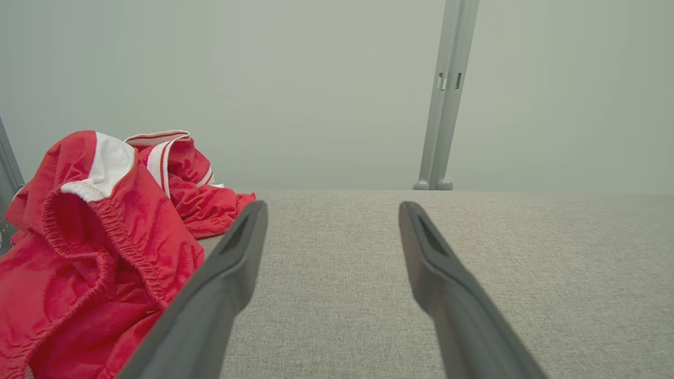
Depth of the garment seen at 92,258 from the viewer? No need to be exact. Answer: ~0.21 meters.
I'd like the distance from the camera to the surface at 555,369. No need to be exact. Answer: ~0.22 meters.
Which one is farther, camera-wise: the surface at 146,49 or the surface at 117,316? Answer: The surface at 146,49.
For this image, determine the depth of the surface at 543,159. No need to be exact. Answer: ~0.82 meters.
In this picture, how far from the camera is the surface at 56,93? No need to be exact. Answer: ~0.64 meters.
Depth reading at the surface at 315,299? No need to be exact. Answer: ~0.27 meters.
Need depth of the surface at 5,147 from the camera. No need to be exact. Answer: ~0.66 meters.
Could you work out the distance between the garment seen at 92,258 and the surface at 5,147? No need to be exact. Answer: ~0.72 meters.
